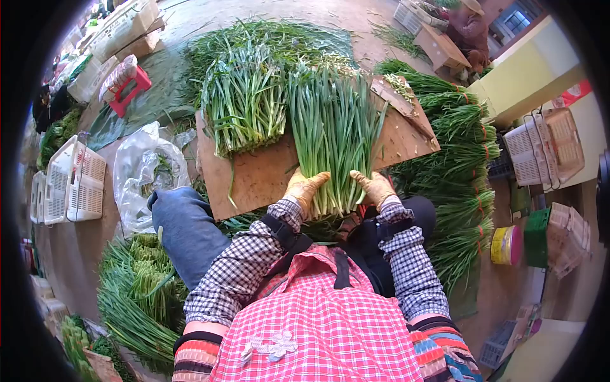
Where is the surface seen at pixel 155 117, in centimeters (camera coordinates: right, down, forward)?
(-97.6, -49.7, 81.6)

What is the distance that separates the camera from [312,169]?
43.6 cm

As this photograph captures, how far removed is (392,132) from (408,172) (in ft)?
1.46

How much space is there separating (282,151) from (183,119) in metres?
0.77

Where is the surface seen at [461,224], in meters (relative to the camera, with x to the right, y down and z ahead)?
(0.739, 0.127, 0.776)

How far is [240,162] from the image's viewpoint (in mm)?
466

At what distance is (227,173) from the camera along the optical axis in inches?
17.98

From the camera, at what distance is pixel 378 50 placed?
1209mm

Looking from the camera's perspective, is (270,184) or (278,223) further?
(270,184)

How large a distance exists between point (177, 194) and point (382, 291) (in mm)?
527

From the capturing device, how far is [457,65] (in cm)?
121.9

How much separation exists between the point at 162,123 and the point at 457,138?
1.55 meters

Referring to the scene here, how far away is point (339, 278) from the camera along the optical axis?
1.060 ft

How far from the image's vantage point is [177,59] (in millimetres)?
896

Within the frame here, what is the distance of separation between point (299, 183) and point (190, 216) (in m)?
0.25

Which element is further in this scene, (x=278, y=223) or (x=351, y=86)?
(x=351, y=86)

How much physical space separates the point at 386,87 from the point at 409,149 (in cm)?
25.3

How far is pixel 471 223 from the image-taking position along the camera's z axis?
0.77 meters

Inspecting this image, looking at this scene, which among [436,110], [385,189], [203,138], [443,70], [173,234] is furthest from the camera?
[443,70]

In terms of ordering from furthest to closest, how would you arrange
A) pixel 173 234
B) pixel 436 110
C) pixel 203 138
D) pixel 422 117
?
pixel 436 110 > pixel 422 117 > pixel 203 138 > pixel 173 234

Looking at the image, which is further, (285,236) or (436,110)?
(436,110)

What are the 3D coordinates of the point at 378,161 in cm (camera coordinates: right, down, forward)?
(18.0, -10.6, 53.1)

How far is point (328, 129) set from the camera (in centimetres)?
49.3
